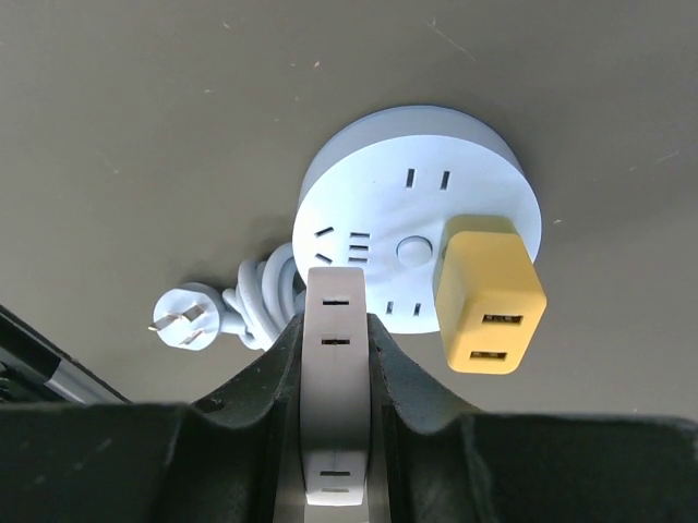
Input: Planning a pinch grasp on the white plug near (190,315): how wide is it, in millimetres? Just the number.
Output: 39
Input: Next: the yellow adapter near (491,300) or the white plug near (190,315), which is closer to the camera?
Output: yellow adapter
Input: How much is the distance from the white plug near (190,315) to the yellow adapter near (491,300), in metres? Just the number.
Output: 0.162
